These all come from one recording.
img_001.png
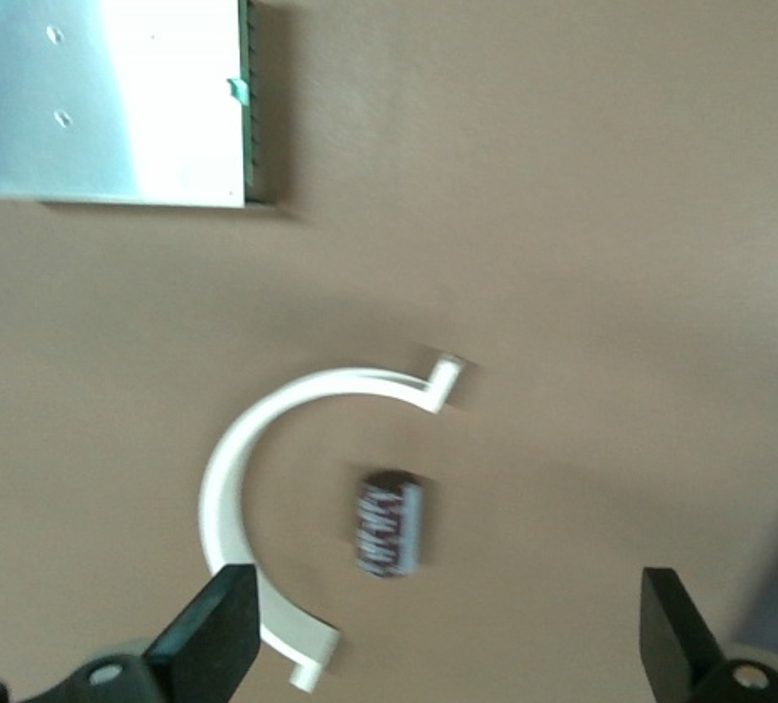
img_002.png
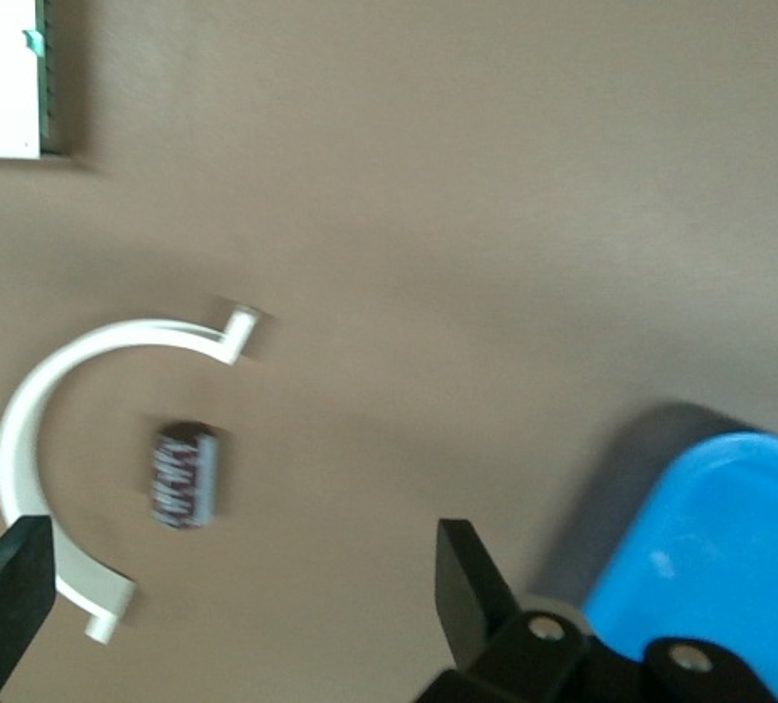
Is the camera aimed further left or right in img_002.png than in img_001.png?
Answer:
Right
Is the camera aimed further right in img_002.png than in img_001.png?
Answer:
Yes
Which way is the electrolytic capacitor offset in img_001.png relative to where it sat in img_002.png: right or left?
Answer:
Right
